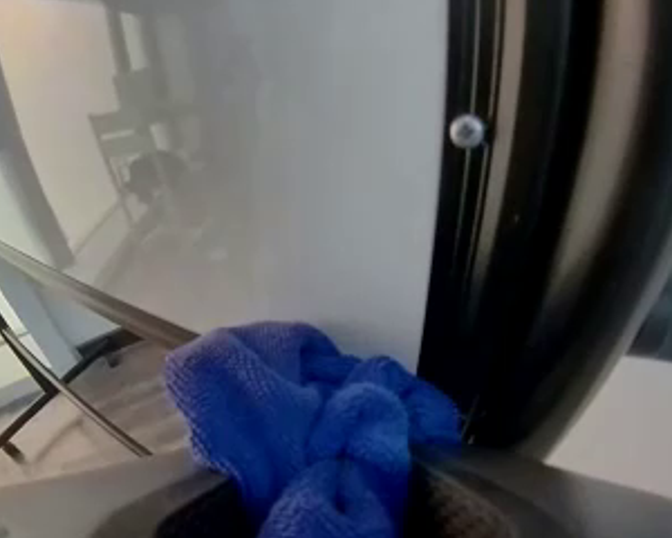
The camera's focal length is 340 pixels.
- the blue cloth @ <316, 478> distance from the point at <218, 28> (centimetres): 11.7
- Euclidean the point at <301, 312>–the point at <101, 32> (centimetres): 12.5
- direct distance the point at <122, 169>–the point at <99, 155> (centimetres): 1.8
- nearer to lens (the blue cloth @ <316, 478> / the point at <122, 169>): blue cloth @ <316, 478>
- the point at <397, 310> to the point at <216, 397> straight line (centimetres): 5.3
